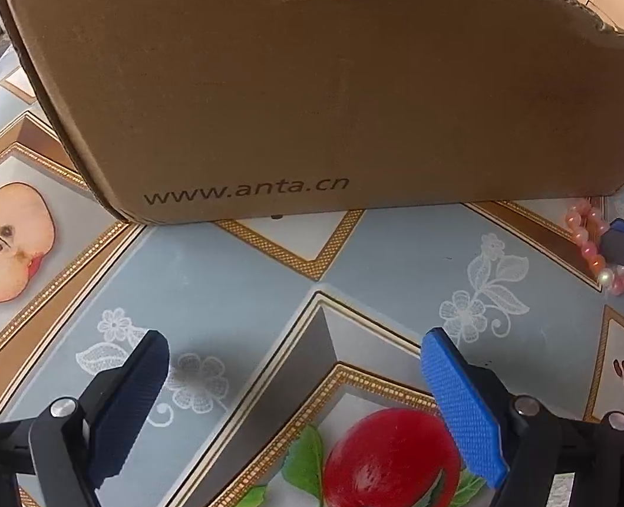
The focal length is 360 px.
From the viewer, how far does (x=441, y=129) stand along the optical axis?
0.11 m

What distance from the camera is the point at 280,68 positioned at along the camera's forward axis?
3.21 inches

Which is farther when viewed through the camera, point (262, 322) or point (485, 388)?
point (262, 322)

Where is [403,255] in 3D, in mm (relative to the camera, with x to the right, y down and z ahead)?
(38, 1, 146)

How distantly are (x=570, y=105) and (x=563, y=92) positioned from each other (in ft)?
0.03

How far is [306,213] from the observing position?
14.9 centimetres

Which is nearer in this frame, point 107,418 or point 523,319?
point 107,418

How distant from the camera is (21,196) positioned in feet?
0.45

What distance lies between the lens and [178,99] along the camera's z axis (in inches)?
3.34

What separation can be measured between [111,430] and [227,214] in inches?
3.68

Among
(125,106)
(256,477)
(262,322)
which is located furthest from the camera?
(262,322)

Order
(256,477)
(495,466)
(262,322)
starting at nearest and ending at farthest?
1. (495,466)
2. (256,477)
3. (262,322)

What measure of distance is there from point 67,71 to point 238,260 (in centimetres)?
9.2

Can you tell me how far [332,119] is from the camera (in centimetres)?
10.1

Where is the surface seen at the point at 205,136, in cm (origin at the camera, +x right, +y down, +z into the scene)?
(-3.1, -3.4, 10.0)

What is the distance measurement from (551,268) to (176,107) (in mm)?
175

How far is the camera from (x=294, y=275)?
138 millimetres

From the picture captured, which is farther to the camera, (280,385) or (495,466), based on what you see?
(280,385)

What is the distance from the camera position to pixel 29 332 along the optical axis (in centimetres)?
11.2

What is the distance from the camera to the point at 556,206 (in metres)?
0.17

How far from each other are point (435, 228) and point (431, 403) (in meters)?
0.07

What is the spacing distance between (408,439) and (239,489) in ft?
0.20

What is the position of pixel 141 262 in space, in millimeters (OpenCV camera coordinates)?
(-68, 4, 133)
